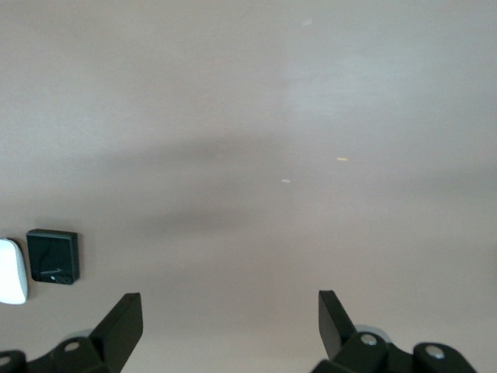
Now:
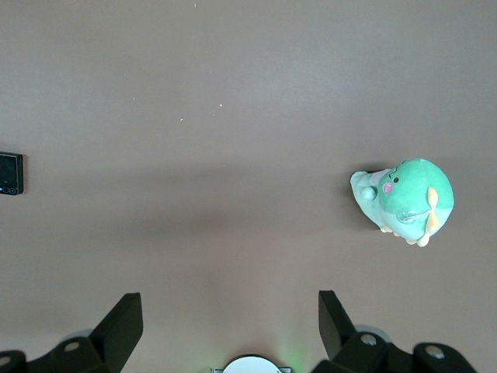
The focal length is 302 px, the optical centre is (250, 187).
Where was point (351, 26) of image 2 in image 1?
out of view
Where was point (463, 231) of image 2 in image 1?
out of view
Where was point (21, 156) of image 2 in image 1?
[75, 235]
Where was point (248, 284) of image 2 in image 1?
out of view
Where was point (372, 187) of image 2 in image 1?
out of view
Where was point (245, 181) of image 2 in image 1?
[369, 259]
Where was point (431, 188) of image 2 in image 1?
out of view
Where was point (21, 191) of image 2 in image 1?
[77, 277]
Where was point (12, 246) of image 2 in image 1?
hidden
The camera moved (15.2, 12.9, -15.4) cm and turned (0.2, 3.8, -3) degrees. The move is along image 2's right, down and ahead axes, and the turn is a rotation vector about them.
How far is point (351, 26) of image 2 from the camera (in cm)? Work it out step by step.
In image 1: out of view, so can't triangulate
Estimated depth: about 53.7 cm
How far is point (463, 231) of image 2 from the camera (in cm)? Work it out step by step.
In image 1: out of view, so can't triangulate
Estimated depth: about 62.0 cm
